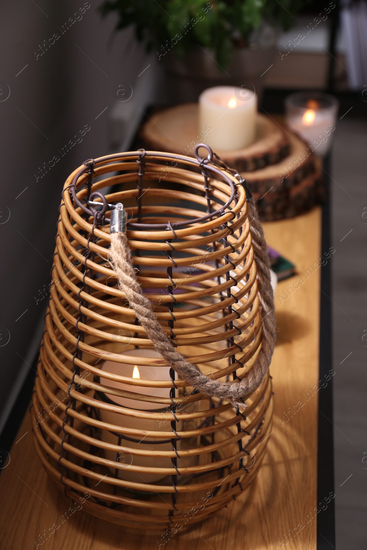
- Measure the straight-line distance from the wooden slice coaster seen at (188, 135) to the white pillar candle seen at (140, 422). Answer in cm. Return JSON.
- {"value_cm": 53}
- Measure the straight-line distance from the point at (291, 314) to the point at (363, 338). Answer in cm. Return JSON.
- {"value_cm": 51}
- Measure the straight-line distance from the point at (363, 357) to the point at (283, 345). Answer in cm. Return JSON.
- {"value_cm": 54}
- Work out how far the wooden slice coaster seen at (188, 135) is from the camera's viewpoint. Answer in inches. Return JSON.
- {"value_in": 41}
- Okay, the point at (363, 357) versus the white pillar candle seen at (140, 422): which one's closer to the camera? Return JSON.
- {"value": "white pillar candle seen at (140, 422)"}
